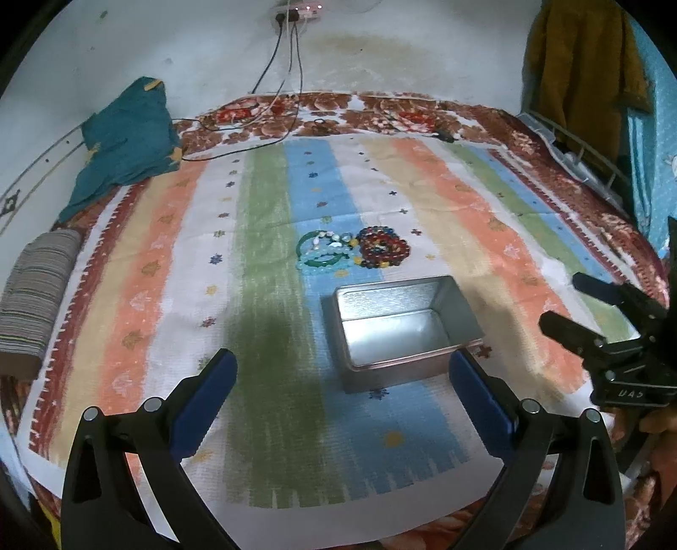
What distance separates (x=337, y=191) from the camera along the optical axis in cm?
50.0

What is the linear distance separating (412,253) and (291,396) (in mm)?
273

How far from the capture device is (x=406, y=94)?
88.3cm

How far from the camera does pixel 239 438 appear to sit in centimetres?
20.9

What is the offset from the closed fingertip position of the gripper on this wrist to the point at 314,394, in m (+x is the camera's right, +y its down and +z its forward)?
(-0.029, 0.085, 0.120)

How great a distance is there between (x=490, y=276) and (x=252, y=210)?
0.431 m

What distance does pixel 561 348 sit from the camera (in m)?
0.283

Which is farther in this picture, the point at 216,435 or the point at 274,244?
the point at 274,244

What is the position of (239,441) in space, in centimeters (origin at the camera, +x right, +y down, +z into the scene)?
(-10.3, 16.1, 20.8)

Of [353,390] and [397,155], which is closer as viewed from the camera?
[353,390]

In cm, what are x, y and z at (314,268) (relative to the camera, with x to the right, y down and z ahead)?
(-4.1, -1.6, 37.0)

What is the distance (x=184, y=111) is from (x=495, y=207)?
1135 millimetres

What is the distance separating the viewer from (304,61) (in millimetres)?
721

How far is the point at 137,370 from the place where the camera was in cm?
23.6

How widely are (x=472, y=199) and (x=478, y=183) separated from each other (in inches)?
4.60

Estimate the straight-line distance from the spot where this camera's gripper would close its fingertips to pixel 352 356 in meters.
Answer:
0.156

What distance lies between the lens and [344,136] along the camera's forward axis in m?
0.712

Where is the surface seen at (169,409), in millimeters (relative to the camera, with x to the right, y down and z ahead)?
(-55, 42, 61)

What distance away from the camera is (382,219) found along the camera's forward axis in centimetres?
44.5

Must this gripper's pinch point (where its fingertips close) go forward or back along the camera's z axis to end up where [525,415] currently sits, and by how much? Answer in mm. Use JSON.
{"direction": "back", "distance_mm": 74}

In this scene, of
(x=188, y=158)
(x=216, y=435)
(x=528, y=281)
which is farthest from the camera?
(x=188, y=158)

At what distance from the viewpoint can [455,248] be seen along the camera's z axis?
407 millimetres

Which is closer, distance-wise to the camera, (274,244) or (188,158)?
(274,244)

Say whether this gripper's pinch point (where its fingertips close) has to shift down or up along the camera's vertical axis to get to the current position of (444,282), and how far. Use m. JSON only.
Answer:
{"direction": "up", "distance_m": 0.030}

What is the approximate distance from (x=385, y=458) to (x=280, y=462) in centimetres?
10.1

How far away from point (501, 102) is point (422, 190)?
3.373ft

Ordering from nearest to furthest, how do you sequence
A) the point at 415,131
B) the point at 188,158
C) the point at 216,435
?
the point at 216,435 → the point at 188,158 → the point at 415,131
